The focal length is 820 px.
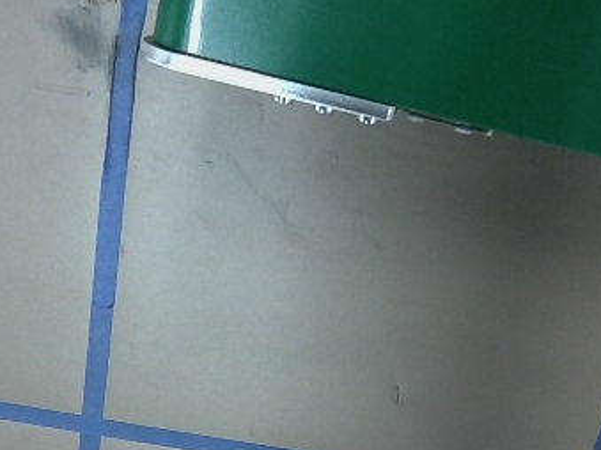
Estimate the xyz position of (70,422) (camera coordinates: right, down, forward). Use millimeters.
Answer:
(-108, 93, 392)

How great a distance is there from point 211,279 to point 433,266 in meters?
0.10

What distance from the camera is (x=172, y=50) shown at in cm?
25.2

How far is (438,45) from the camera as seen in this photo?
24.8 cm

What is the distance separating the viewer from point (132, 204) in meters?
0.35

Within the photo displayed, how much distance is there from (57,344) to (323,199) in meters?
0.14

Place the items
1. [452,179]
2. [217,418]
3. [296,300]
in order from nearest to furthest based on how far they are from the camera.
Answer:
1. [452,179]
2. [296,300]
3. [217,418]

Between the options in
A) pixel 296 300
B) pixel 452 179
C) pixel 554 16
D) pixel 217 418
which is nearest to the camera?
pixel 554 16

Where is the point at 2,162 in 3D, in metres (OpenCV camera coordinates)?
(-0.124, -0.026, 0.345)

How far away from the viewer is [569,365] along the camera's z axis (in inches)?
14.61

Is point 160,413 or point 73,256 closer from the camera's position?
point 73,256

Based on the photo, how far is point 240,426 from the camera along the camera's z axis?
390 mm

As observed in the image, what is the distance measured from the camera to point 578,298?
0.36 m

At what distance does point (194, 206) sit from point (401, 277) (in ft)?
0.31

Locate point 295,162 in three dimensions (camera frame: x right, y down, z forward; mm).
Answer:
(-2, -26, 340)

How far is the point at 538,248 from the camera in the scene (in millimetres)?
350

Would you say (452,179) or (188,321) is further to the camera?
(188,321)

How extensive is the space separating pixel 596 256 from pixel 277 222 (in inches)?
5.42

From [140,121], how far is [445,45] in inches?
5.54

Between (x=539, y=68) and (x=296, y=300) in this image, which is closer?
(x=539, y=68)

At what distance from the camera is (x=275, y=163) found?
34.0 cm

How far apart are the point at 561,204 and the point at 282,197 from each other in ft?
0.38

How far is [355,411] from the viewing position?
38.4cm
